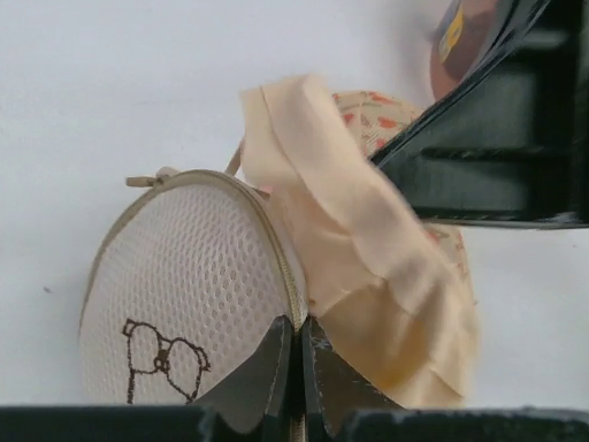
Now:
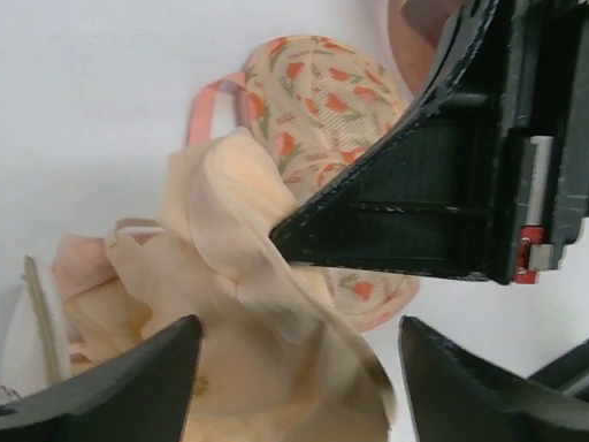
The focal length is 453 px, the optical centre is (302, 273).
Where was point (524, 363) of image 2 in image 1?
out of view
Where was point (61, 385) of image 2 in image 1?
on the gripper
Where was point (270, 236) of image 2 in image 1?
moved
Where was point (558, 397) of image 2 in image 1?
on the gripper
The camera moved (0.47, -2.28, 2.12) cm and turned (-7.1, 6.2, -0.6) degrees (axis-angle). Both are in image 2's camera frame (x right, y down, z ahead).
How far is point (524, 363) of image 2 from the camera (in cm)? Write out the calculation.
In image 1: out of view, so can't triangulate
Depth by eye ~ 50.8 cm
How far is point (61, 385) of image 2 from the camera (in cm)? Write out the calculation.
In image 1: it moves with the camera, so can't triangulate
Depth by eye ~ 9.2 cm
